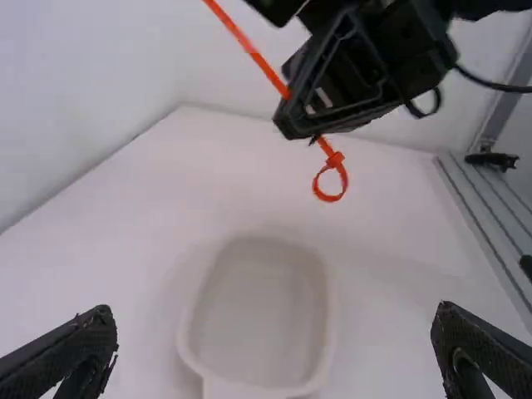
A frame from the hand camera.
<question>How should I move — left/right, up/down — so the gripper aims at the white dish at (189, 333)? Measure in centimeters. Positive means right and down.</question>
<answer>(-7.7, +16.7)</answer>
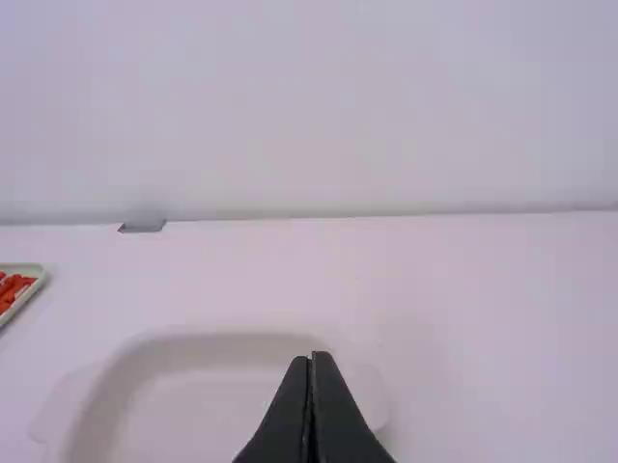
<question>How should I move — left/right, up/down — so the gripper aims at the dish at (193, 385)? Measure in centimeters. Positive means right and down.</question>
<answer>(-10.0, +18.0)</answer>
